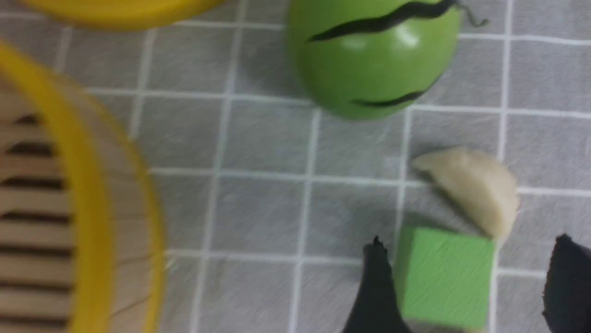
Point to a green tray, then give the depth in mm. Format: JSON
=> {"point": null, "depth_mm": null}
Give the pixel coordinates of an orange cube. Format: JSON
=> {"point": null}
When you look at this picture and think about how far things are from the camera, which would you say is nearer, the spot at pixel <322, 26> or the spot at pixel <182, 223>? Format: JSON
=> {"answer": "spot at pixel <322, 26>"}
How far does the spot at pixel <88, 150> lie from the point of view of this shot? [mm] Format: JSON
=> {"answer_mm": 167}
Where in the image do you see a green cube, and how far from the camera (in mm)? Format: JSON
=> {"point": [445, 272], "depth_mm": 181}
